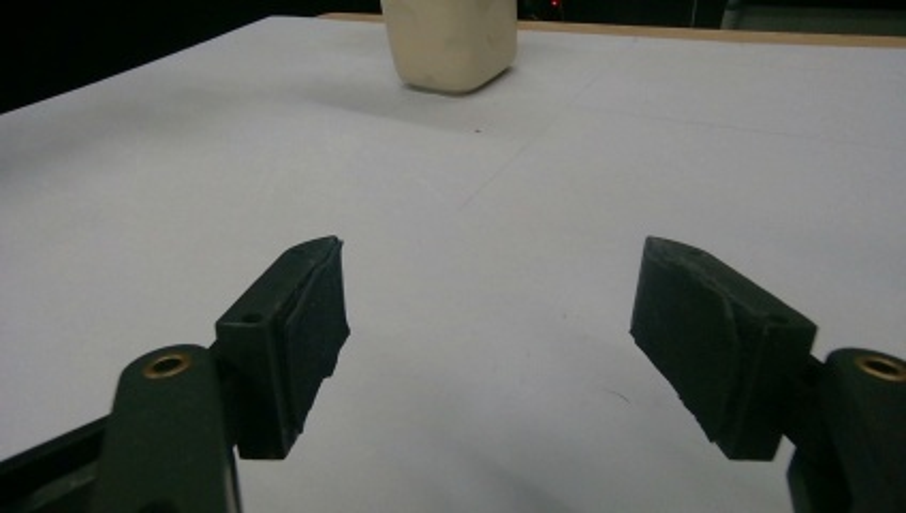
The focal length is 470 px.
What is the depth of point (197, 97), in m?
0.424
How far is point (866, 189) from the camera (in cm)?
20.7
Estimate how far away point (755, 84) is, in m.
0.300
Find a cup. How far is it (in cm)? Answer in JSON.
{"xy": [449, 41], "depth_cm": 31.8}
